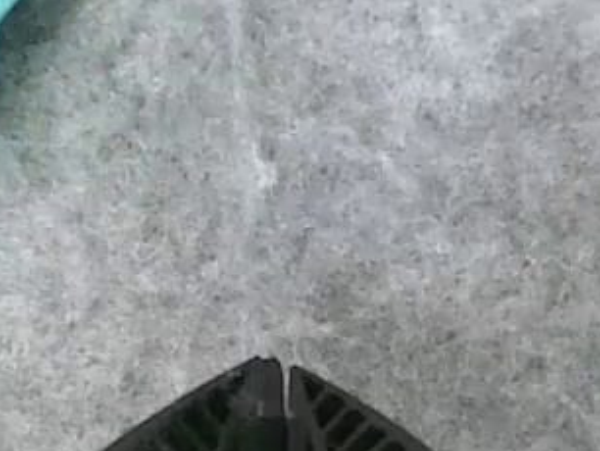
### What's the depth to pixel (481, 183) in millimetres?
163

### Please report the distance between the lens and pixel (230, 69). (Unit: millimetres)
172

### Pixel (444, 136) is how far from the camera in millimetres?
165

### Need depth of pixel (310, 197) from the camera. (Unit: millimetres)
168

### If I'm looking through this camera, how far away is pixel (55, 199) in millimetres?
176

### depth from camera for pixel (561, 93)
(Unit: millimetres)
163

